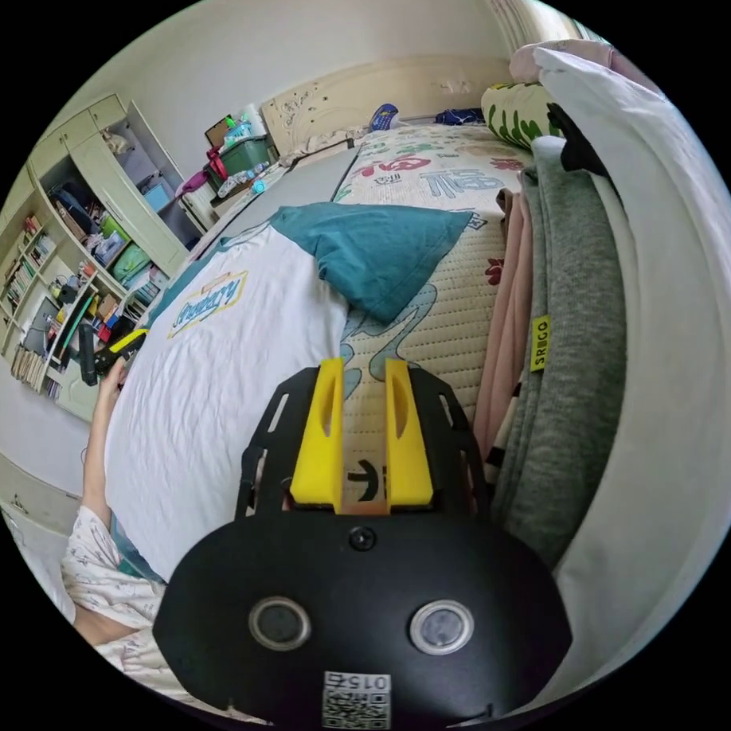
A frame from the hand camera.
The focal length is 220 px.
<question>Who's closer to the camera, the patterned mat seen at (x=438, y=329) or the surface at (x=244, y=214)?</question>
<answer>The patterned mat seen at (x=438, y=329).</answer>
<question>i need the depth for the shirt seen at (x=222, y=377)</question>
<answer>The shirt seen at (x=222, y=377) sits about 31.7 centimetres away.</answer>
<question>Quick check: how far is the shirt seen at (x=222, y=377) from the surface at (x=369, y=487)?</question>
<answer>Approximately 28.1 centimetres.</answer>
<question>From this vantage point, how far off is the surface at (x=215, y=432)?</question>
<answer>Estimated at 27.3 centimetres.</answer>
